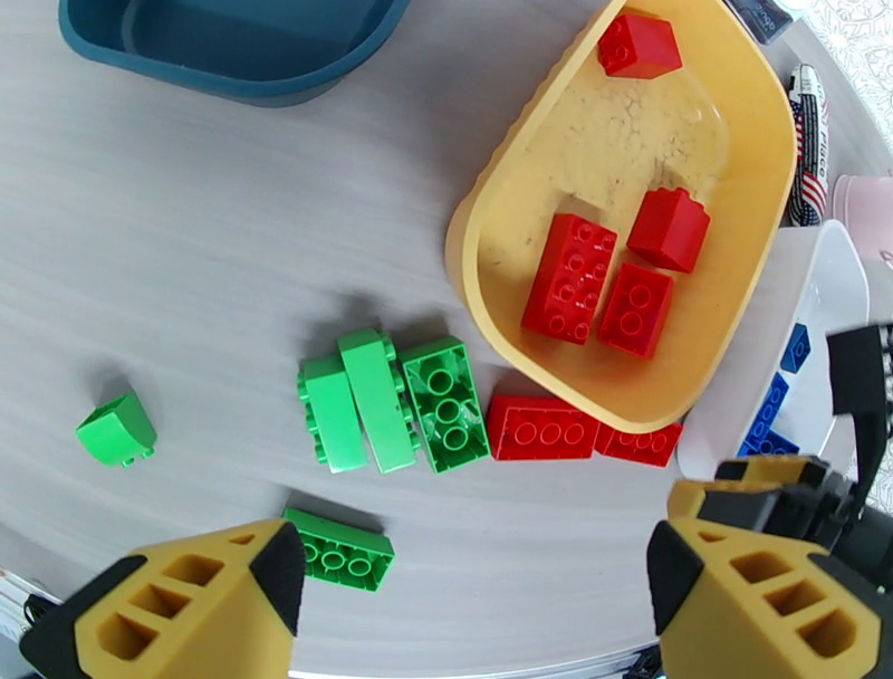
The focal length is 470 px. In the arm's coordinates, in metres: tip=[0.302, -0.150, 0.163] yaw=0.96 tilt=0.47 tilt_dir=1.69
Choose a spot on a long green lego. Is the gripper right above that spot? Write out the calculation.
Long green lego: pixel (367, 352)
Where the gripper would land: (364, 392)
Offset right in the image ≈ 0.002 m
Offset up in the image ≈ 0.018 m
Image right, in the arm's axes = (cos(yaw), sin(yaw)) = (cos(0.96), sin(0.96)) = (0.574, 0.819)
Image up, in the arm's axes = (-sin(yaw), cos(yaw)) = (-0.819, 0.574)
Move = offset right × image right + offset up × image up = 0.002 × (0.574, 0.819) + 0.018 × (-0.819, 0.574) = (-0.014, 0.012) m
Goal = tip + move = (0.302, -0.150) + (-0.014, 0.012) = (0.288, -0.138) m
Distance to move = √((-0.014)² + 0.012²) = 0.018 m
Lined up (within 0.02 m)? 0.018 < 0.02, so yes
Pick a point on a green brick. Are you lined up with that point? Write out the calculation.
Green brick: pixel (439, 369)
Where the gripper would land: (364, 392)
Offset right in the image ≈ 0.038 m
Offset up in the image ≈ 0.006 m
Image right, in the arm's axes = (cos(yaw), sin(yaw)) = (cos(0.96), sin(0.96)) = (0.574, 0.819)
Image up, in the arm's axes = (-sin(yaw), cos(yaw)) = (-0.819, 0.574)
Move = offset right × image right + offset up × image up = 0.038 × (0.574, 0.819) + 0.006 × (-0.819, 0.574) = (0.017, 0.035) m
Goal = tip + move = (0.302, -0.150) + (0.017, 0.035) = (0.319, -0.115) m
Distance to move = √(0.017² + 0.035²) = 0.039 m
Lined up (within 0.02 m)? 0.039 ≥ 0.02, so no
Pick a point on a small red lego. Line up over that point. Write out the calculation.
Small red lego: pixel (575, 260)
Where the gripper would land: (364, 392)
Offset right in the image ≈ 0.109 m
Offset up in the image ≈ 0.057 m
Image right, in the arm's axes = (cos(yaw), sin(yaw)) = (cos(0.96), sin(0.96)) = (0.574, 0.819)
Image up, in the arm's axes = (-sin(yaw), cos(yaw)) = (-0.819, 0.574)
Move = offset right × image right + offset up × image up = 0.109 × (0.574, 0.819) + 0.057 × (-0.819, 0.574) = (0.016, 0.122) m
Goal = tip + move = (0.302, -0.150) + (0.016, 0.122) = (0.318, -0.028) m
Distance to move = √(0.016² + 0.122²) = 0.123 m
Lined up to begin with (within 0.02 m)? 0.123 ≥ 0.02, so no
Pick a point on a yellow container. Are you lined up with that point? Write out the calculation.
Yellow container: pixel (596, 140)
Where the gripper would land: (364, 392)
Offset right in the image ≈ 0.137 m
Offset up in the image ≈ 0.129 m
Image right, in the arm's axes = (cos(yaw), sin(yaw)) = (cos(0.96), sin(0.96)) = (0.574, 0.819)
Image up, in the arm's axes = (-sin(yaw), cos(yaw)) = (-0.819, 0.574)
Move = offset right × image right + offset up × image up = 0.137 × (0.574, 0.819) + 0.129 × (-0.819, 0.574) = (-0.027, 0.186) m
Goal = tip + move = (0.302, -0.150) + (-0.027, 0.186) = (0.275, 0.036) m
Distance to move = √((-0.027)² + 0.186²) = 0.188 m
Lined up (within 0.02 m)? 0.188 ≥ 0.02, so no
